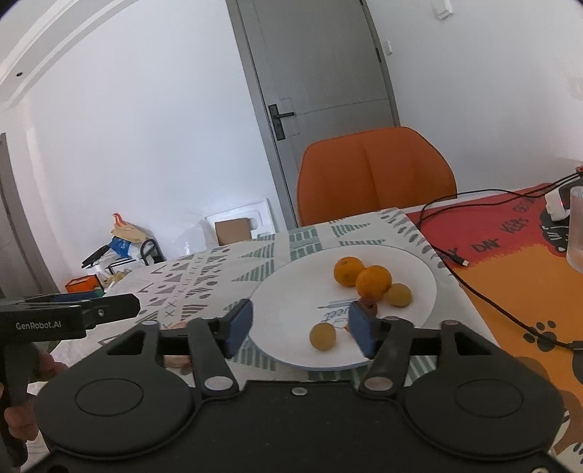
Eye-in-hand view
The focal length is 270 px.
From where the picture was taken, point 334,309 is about thirty centimetres away.
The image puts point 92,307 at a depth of fifteen centimetres.
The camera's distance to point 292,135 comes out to one hundred sixty centimetres.
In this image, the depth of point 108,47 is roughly one hundred twenty-seven centimetres.
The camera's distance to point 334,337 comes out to twenty-five centimetres.
